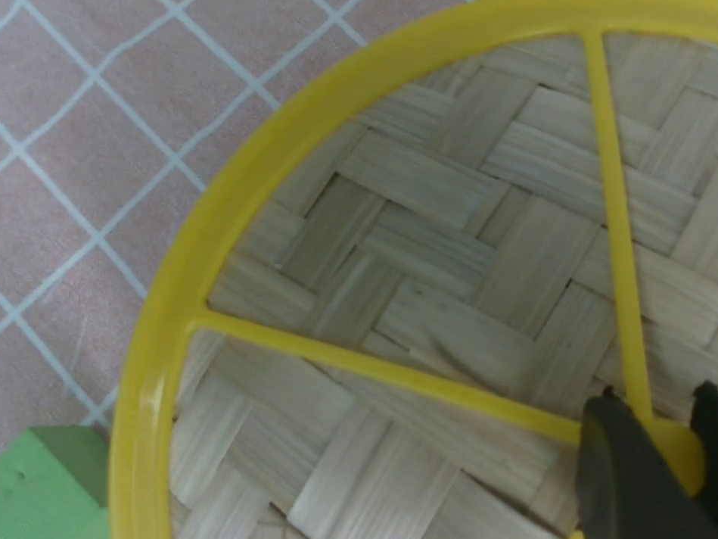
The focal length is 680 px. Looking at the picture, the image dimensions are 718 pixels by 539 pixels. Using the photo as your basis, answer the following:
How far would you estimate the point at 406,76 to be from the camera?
16.6 cm

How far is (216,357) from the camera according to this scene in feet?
0.52

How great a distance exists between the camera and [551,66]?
0.16 metres

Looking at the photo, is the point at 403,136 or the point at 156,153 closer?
the point at 403,136

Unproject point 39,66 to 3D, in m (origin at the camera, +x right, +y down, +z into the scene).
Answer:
(-0.136, -0.087, 0.303)

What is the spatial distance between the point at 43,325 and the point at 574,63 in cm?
21.5

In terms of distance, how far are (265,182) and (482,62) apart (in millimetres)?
59

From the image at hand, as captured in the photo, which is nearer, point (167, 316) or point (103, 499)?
point (167, 316)

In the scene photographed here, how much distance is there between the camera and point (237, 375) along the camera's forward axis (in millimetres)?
154

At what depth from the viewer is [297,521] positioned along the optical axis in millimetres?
141

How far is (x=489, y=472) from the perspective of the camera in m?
0.13

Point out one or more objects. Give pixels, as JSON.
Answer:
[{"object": "knob", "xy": [676, 453]}]

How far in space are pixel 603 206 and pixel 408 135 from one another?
47 mm

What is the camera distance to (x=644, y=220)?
0.14 m

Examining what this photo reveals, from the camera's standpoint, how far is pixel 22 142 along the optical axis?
29.3 cm

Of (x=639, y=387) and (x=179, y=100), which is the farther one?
(x=179, y=100)

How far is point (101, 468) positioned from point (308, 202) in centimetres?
12.3

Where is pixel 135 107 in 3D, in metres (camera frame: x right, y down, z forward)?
(-0.092, -0.067, 0.290)
